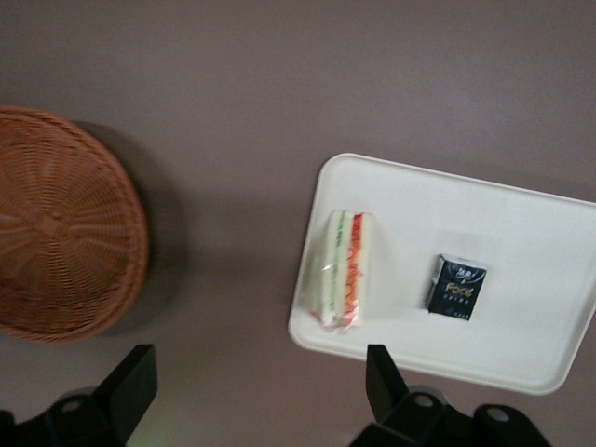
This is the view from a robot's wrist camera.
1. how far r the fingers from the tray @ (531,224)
The gap from the gripper tips to the tray @ (531,224) is around 40.9 centimetres.
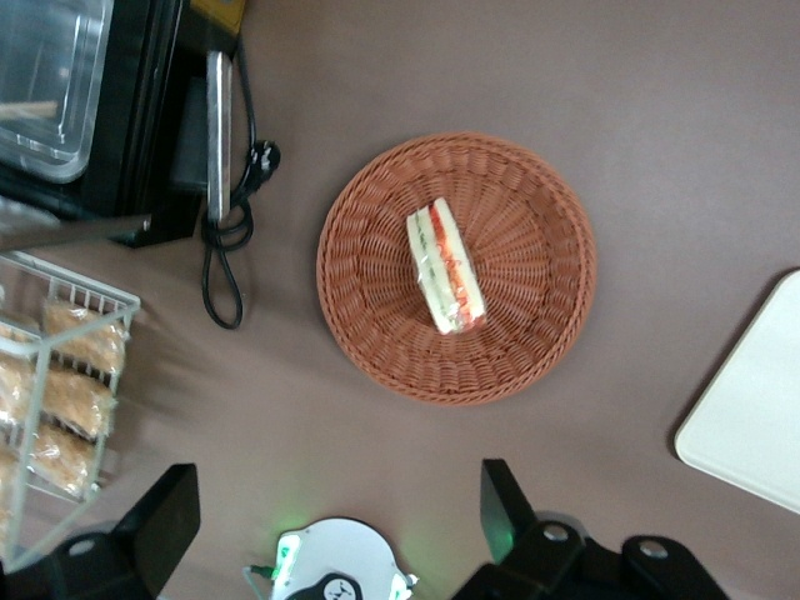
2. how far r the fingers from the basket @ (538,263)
The gap from the gripper tips to the basket @ (538,263) is around 42.4 centimetres.
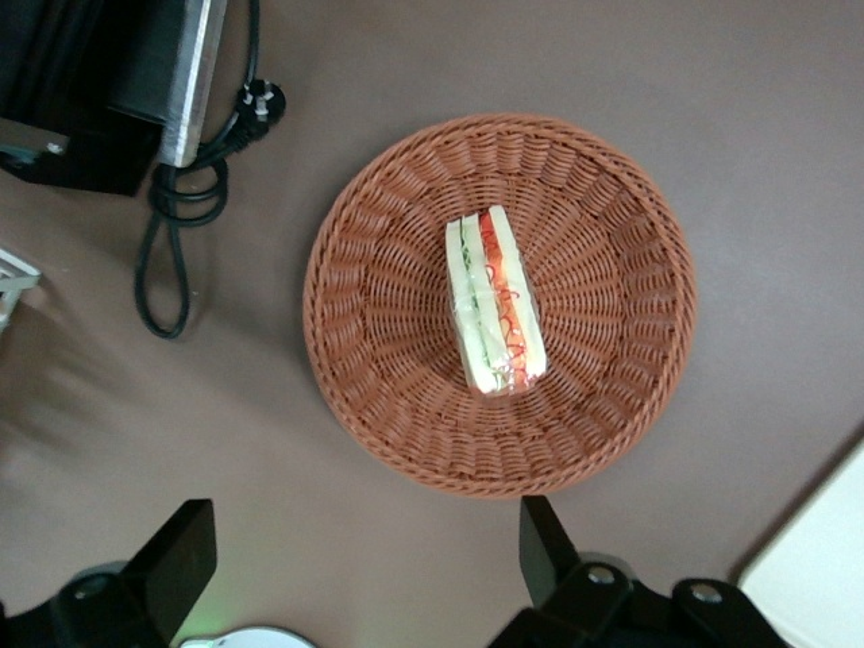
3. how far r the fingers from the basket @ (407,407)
The gap from the gripper tips to the basket @ (407,407) is around 29.1 centimetres.
